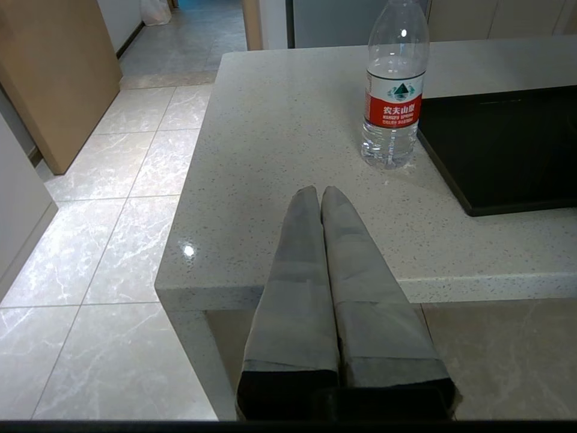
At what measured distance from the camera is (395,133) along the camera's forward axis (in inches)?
18.24

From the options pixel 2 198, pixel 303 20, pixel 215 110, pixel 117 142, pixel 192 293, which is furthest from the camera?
pixel 117 142

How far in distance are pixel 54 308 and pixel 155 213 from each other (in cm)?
60.4

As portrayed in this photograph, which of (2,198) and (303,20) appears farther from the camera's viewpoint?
(303,20)

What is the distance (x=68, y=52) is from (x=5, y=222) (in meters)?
1.255

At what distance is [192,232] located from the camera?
430 millimetres

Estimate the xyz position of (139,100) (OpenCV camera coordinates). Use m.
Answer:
(-1.111, -0.863, 2.894)

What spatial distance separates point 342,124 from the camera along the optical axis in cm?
59.9

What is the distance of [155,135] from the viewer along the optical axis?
247.4 cm

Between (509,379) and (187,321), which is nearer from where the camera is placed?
(187,321)

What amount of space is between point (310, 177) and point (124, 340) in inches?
45.38

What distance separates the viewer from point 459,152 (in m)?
0.520

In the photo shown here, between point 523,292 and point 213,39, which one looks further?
point 213,39

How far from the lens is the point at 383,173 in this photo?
50.0 centimetres

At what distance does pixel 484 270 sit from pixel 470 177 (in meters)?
0.146

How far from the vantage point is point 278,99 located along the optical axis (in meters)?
0.672

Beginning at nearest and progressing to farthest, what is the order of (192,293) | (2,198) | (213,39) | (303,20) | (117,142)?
(192,293)
(2,198)
(303,20)
(117,142)
(213,39)

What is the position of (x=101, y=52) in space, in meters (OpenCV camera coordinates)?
(-1.340, -1.182, 2.784)

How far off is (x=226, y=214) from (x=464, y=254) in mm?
259

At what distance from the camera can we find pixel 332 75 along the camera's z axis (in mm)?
737

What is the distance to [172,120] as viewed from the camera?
2.628 m

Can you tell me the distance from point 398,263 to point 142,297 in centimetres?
131.7

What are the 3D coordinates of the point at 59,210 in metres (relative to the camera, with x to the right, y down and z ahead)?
(-1.138, -0.029, 1.915)
